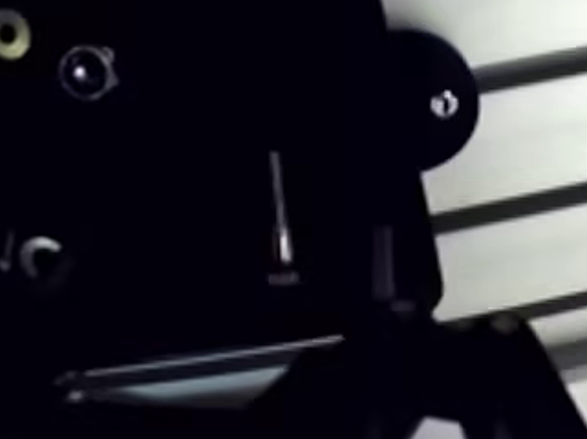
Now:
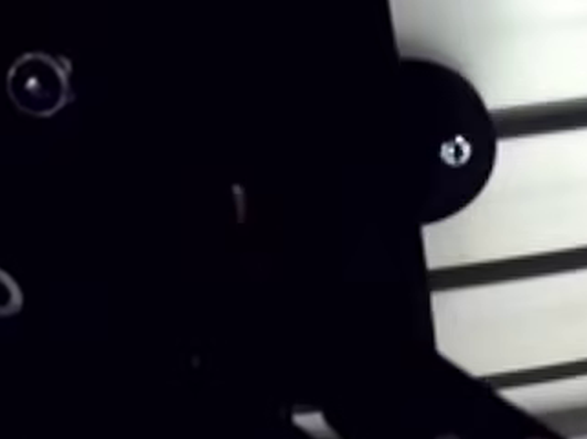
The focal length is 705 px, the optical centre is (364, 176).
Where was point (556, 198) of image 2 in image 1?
[539, 142]
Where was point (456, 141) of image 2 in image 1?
[444, 96]
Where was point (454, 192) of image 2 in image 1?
[446, 142]
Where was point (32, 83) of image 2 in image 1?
[79, 71]
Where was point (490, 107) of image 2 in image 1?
[472, 65]
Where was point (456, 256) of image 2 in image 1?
[455, 201]
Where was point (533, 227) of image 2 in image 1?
[521, 170]
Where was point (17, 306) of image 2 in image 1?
[66, 269]
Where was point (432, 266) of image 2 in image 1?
[434, 210]
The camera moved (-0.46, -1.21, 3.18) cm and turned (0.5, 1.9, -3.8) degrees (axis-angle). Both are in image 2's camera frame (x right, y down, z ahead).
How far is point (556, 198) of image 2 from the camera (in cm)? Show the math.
Same point in image 1: (539, 142)
Lens distortion: too large to triangulate
Estimated depth ~ 19.9 cm
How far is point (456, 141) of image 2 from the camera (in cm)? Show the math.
Same point in image 1: (444, 96)
Lens distortion: small
Corrected for the turn = (444, 96) rotated by (-0.5, -1.9, 3.8) degrees = (425, 107)
Disparity in y = 107 - 141 = -34 px
Pixels from centre = 107 - 176 = -69 px
Depth = (focal length * move down - pixels from centre * move ahead) / disparity = (705 * (-1.21) - (-69) * 3.18) / (-34) = (-853.05 - (-219.42)) / (-34) = -633.63 / (-34) = 18.6 cm
